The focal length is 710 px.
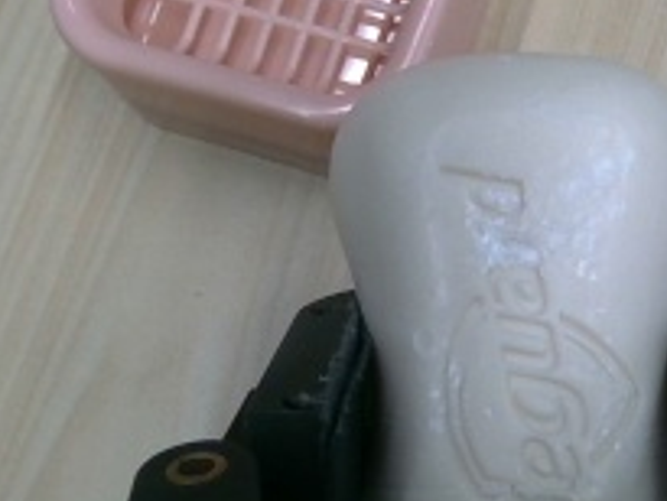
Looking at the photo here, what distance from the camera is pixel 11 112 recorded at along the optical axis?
7.86 inches

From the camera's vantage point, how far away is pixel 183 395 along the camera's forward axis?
0.175m

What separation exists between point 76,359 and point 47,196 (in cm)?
4.2

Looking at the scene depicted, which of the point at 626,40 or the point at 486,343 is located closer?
the point at 486,343

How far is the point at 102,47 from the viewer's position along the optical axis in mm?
161

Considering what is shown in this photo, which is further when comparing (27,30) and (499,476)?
(27,30)

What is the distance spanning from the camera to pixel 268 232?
0.178 metres

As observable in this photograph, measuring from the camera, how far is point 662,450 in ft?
0.237

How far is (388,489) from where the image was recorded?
75 millimetres

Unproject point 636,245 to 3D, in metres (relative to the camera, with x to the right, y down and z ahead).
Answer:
(0.033, -0.001, 0.073)

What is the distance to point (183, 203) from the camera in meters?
0.184

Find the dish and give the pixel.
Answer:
(255, 11)

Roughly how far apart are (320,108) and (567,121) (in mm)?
79

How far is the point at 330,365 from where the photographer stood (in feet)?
0.249

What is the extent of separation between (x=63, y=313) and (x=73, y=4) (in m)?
0.072

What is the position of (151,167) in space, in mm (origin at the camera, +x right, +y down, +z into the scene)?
(-44, -20, 188)

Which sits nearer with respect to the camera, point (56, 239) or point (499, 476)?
point (499, 476)
